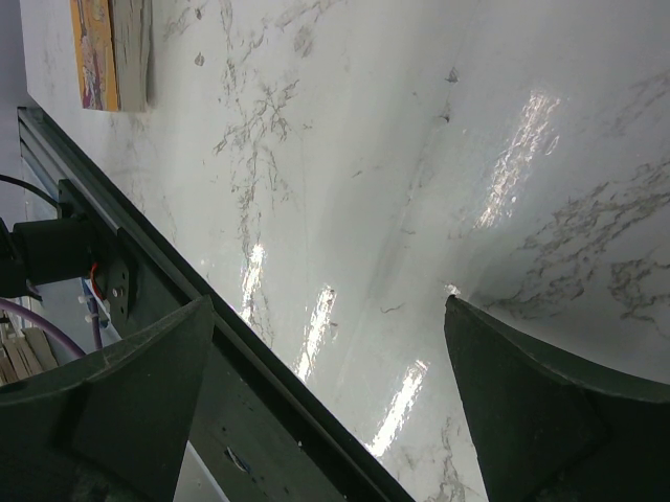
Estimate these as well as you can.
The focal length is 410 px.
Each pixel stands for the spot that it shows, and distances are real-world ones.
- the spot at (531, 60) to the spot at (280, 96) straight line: 12.0 cm
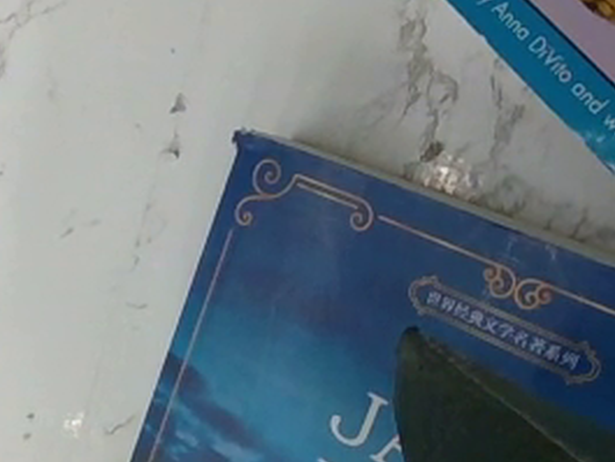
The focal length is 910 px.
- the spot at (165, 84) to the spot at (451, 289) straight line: 11.1 cm
